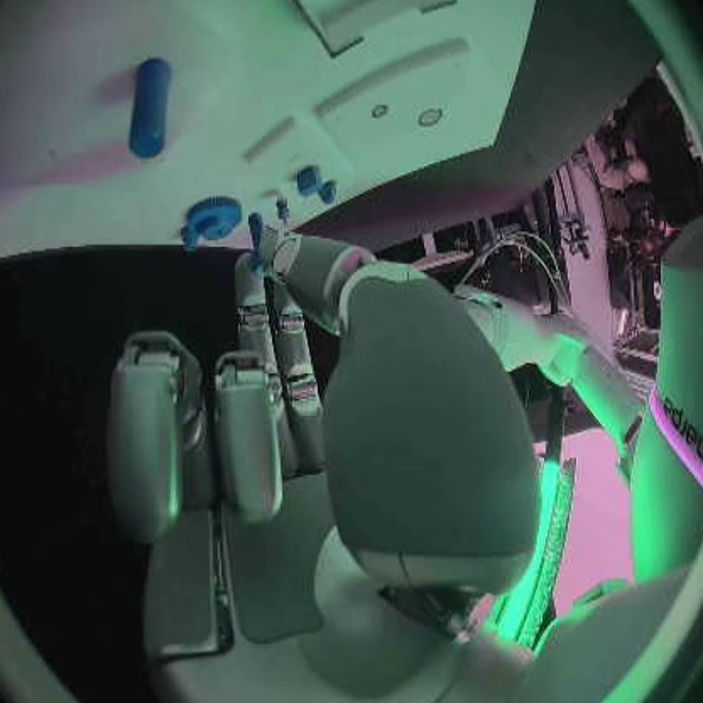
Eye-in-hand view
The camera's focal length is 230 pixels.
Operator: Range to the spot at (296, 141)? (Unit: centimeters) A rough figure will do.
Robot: About 15 cm.
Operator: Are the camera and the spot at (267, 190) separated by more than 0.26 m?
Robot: No.
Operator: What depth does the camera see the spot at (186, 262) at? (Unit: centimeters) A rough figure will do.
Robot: About 25 cm.
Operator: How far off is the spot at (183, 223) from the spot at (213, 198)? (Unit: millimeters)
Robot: About 53 mm.
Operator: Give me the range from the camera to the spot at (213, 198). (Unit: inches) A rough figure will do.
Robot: About 7 in.
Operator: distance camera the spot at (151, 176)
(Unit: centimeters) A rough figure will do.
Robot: About 11 cm.
